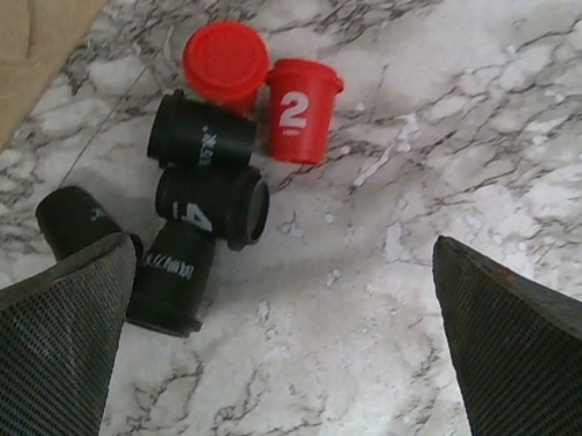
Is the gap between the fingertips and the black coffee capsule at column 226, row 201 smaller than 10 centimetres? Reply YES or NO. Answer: YES
